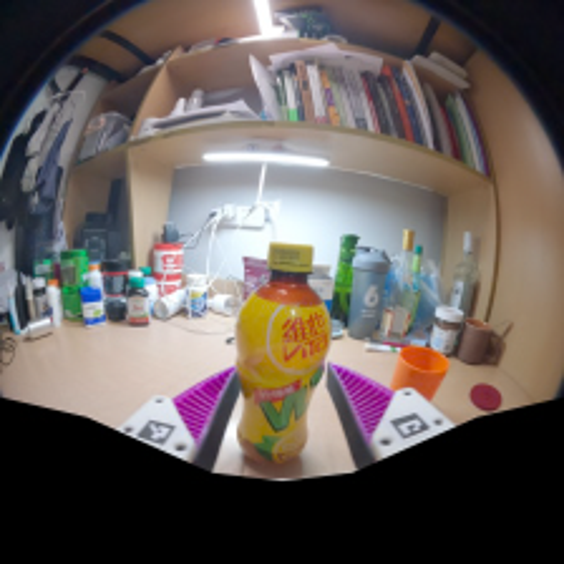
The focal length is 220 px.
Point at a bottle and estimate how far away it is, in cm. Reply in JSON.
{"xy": [283, 338], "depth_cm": 12.3}
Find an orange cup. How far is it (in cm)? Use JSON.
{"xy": [419, 373], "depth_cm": 19.3}
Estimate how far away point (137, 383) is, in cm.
24.2
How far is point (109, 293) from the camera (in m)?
0.468
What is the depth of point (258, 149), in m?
0.449
